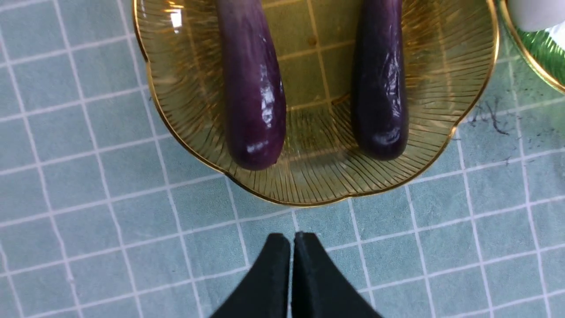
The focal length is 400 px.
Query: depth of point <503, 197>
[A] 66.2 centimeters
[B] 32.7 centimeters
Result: [B]
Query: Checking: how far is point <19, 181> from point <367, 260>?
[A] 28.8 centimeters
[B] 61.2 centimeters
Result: [A]
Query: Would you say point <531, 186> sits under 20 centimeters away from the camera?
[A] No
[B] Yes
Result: [A]
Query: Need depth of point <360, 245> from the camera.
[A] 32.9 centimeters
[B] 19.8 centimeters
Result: [A]
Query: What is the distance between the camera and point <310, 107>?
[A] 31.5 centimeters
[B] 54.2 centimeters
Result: [A]
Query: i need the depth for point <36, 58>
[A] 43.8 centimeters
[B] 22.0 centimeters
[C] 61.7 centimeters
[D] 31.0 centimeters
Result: [D]
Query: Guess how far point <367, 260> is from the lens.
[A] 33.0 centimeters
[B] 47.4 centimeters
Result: [A]
